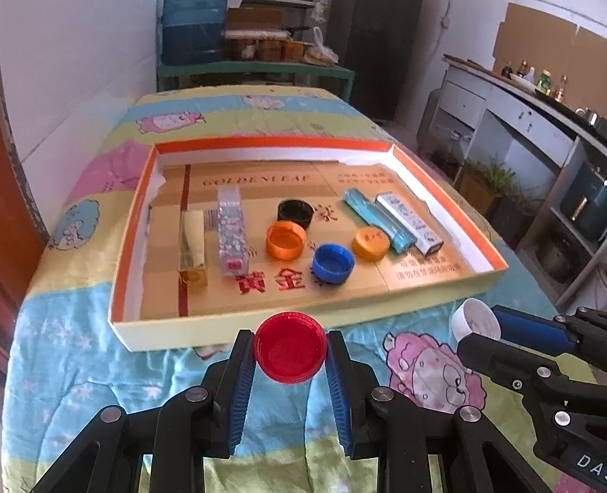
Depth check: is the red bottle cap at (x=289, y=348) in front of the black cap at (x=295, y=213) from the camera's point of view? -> Yes
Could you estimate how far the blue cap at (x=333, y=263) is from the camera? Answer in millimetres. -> 217 mm
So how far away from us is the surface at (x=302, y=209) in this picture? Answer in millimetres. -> 248 mm
